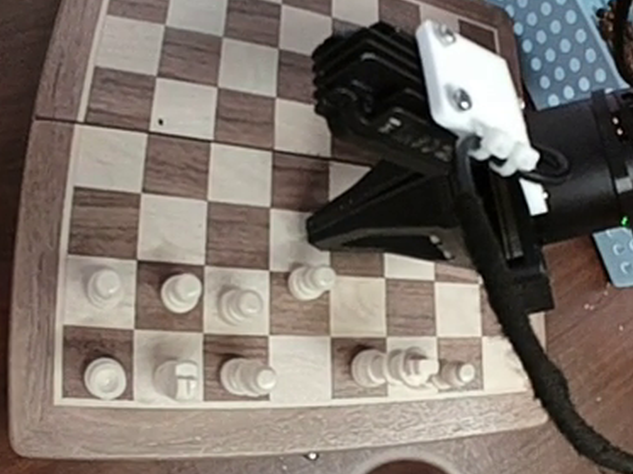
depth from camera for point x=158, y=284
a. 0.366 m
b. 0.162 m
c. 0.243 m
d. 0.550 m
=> c
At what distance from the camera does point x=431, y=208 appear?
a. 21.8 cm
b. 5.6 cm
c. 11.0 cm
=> a
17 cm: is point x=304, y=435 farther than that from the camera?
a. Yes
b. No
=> a
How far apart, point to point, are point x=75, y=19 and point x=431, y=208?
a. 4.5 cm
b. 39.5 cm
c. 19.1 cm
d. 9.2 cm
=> c
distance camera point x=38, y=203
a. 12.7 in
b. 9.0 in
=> b
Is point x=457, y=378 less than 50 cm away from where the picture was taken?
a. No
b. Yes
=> b
